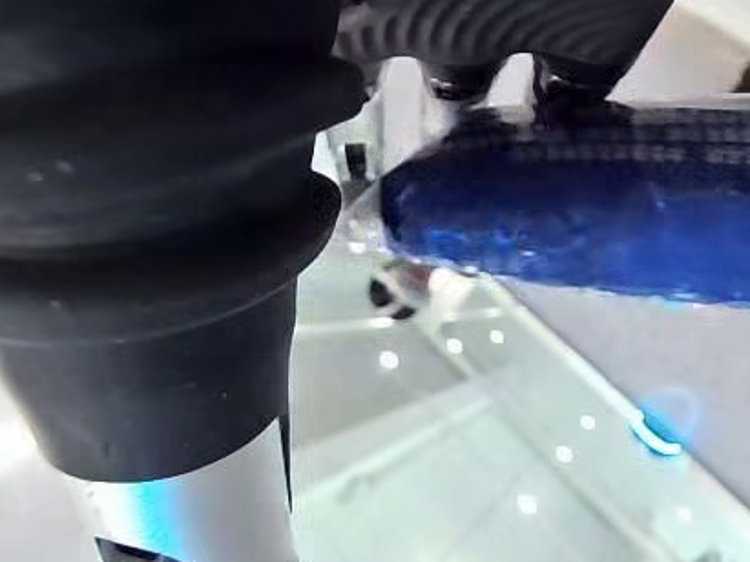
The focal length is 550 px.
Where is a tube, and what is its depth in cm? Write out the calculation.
Position in the image: (707, 216)
Edges: (696, 101), (696, 301)
Apparent size = 301 - 101 = 200 px
Physical size ≈ 2.9 cm
Distance = focal length · physical size / apparent size = 550 · 2.9 / 200 = 8.0 cm
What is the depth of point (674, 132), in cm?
7.9
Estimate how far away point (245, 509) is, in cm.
7.2
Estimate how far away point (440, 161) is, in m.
0.09
